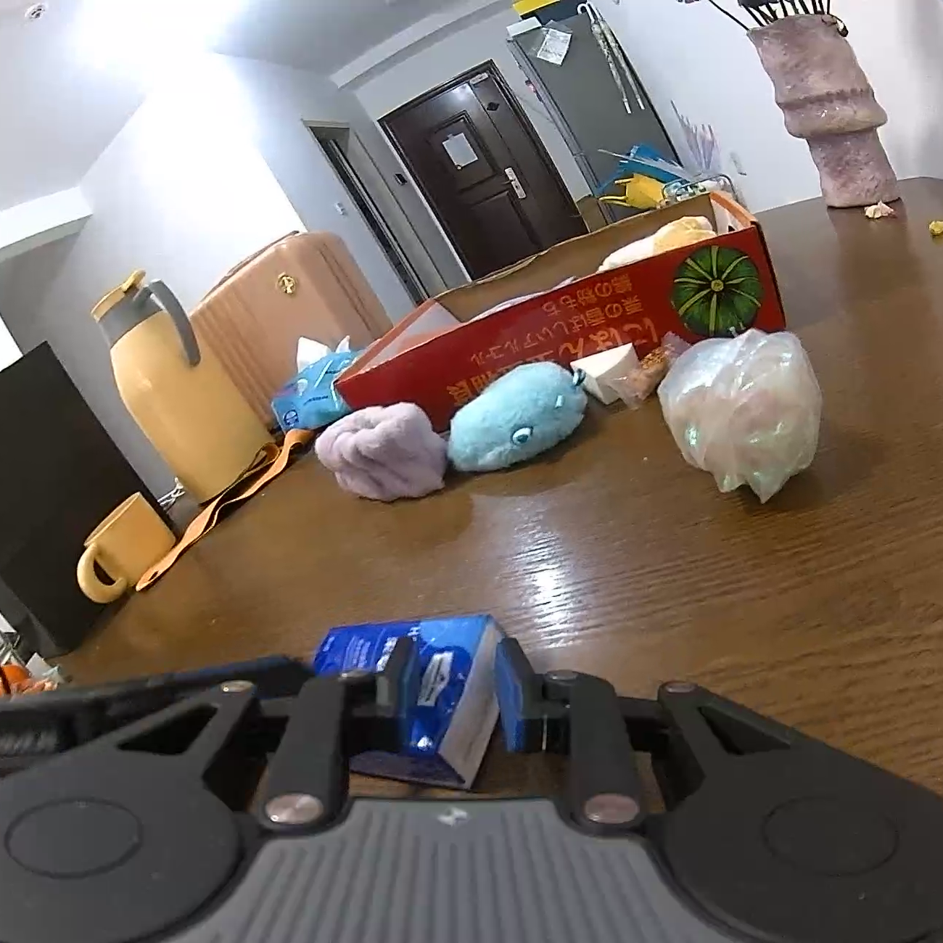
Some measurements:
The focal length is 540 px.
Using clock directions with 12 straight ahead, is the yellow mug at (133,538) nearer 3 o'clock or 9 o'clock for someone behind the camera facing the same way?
9 o'clock.
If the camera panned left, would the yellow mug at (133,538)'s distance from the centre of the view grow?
No.
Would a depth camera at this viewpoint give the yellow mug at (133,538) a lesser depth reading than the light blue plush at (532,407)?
No.
